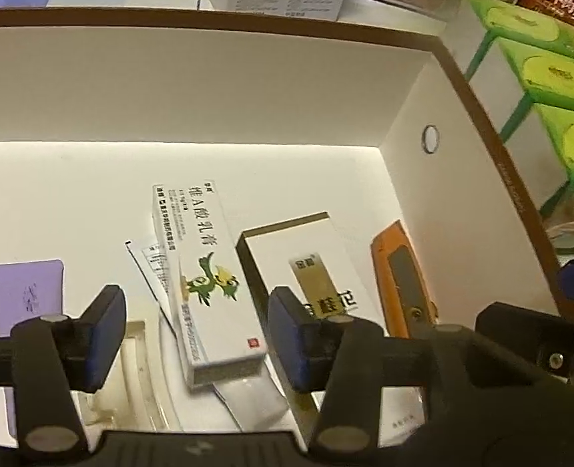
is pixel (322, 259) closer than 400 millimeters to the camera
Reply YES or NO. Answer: YES.
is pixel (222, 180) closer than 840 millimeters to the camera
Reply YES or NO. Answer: YES.
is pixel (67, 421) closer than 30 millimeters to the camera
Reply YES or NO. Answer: NO.
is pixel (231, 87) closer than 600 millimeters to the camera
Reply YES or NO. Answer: YES.
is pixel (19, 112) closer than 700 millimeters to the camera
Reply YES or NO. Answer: YES.
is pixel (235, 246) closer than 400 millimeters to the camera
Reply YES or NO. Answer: YES.
